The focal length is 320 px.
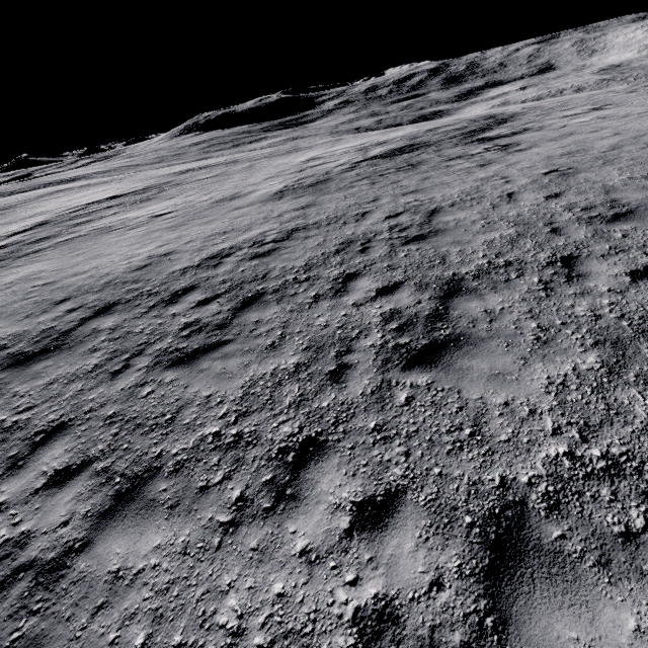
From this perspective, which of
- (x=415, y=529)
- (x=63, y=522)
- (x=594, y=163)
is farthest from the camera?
(x=594, y=163)

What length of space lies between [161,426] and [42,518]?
1562 mm

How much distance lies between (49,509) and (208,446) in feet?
6.52

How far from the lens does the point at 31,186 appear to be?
79.1 metres

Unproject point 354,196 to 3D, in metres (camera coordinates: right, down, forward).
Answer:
(1.16, -4.76, 12.12)

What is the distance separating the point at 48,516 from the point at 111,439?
1041 mm

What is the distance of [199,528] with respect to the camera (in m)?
3.45

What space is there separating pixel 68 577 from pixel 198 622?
1.61m

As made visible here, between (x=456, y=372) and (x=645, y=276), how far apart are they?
3.76 metres

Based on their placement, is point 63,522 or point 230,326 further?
point 230,326

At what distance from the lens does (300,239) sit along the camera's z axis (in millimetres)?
9461

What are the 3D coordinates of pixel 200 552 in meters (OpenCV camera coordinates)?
(-1.24, 2.30, 3.26)

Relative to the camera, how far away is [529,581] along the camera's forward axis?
8.59 feet

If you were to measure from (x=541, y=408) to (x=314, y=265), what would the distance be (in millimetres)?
5480

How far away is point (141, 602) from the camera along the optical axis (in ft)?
9.88

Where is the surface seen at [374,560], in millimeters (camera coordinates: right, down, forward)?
(453, 2136, 2928)

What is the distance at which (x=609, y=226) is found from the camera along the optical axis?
263 inches

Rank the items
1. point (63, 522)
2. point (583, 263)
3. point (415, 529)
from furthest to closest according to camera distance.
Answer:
point (583, 263) > point (63, 522) > point (415, 529)

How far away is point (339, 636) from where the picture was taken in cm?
257

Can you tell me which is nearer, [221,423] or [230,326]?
[221,423]

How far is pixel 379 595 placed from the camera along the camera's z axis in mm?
2727

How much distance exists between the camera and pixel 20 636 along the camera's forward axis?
2990 mm

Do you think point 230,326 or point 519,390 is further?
point 230,326
